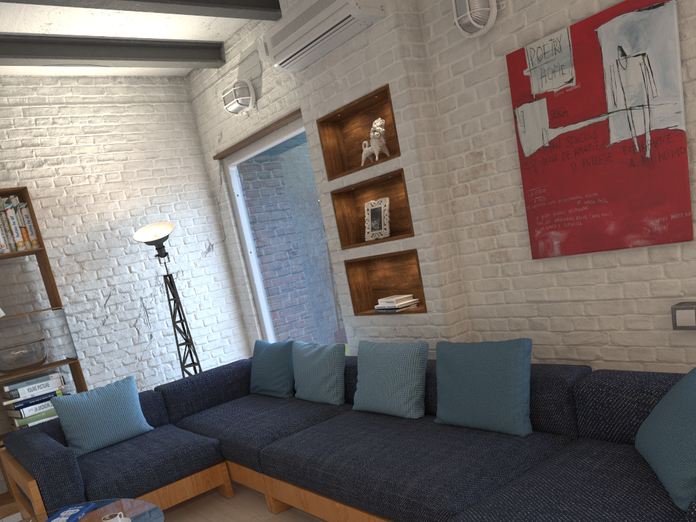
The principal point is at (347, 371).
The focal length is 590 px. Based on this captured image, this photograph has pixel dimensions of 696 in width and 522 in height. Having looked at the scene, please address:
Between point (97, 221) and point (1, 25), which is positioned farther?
point (97, 221)

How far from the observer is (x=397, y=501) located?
2.33m

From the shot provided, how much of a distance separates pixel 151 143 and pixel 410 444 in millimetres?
3771

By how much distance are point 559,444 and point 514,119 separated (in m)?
1.54

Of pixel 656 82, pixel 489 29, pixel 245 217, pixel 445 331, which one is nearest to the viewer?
pixel 656 82

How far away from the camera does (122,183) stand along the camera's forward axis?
4.89 metres

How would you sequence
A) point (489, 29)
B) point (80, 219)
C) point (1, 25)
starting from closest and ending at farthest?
1. point (489, 29)
2. point (1, 25)
3. point (80, 219)

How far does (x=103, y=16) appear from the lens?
3744mm

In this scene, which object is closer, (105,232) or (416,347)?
(416,347)

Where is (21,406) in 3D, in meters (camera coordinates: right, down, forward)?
(-2.31, 0.25, 4.19)

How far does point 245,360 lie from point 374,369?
64.7 inches

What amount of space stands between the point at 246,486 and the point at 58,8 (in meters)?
3.10

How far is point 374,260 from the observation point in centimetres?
391

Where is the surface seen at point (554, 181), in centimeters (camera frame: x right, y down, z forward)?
(95, -88, 274)

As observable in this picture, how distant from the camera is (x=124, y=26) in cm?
394

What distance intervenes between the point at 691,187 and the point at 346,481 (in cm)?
184

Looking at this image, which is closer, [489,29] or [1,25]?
[489,29]

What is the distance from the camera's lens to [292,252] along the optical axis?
481 cm

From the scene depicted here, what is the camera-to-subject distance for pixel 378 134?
3395 mm

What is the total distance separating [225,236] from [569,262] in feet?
11.3

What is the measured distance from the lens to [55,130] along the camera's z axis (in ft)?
15.0

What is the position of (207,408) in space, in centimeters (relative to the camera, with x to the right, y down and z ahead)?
(-103, 27, 436)

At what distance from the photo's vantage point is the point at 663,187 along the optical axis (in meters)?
2.38
